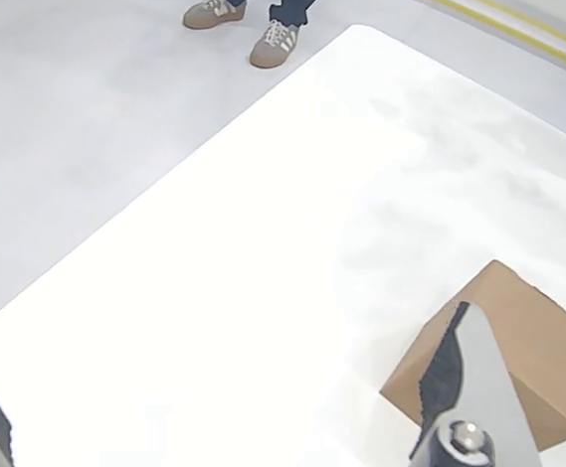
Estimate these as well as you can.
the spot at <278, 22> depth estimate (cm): 189.9
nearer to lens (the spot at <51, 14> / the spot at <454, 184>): spot at <454, 184>
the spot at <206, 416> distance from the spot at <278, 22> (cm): 186.9
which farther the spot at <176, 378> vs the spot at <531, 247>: spot at <531, 247>
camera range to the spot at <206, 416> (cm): 26.4
